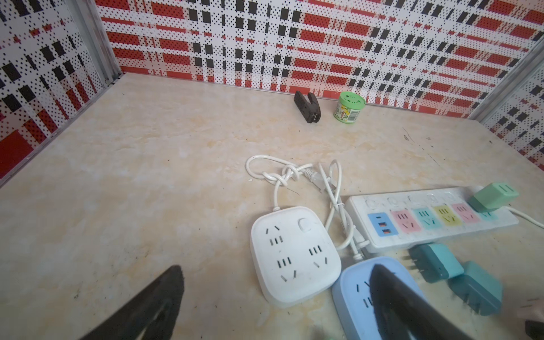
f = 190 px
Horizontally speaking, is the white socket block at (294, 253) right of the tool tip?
Yes.
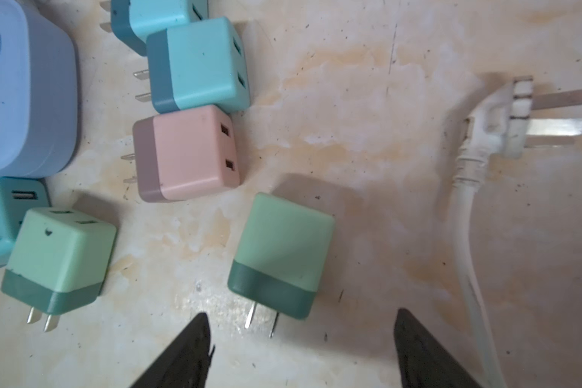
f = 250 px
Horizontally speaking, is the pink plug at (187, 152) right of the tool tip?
No.
